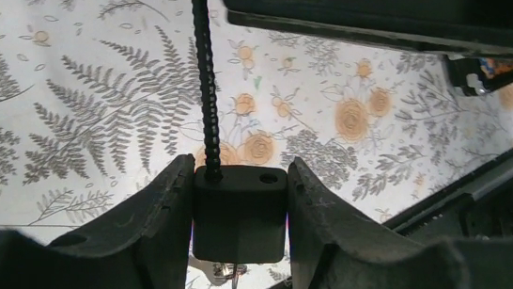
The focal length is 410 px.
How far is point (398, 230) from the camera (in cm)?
41.2
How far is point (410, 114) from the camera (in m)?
0.430
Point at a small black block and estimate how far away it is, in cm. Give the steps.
Pixel: (239, 204)
Opposite edges: (239, 263), (241, 166)
Apparent size = √((241 - 239)² + (263 - 166)²) = 97 px
Actual size ≈ 3.2 cm
Depth = focal length · actual size / apparent size = 410 · 3.2 / 97 = 13.5 cm
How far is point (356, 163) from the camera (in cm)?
39.3
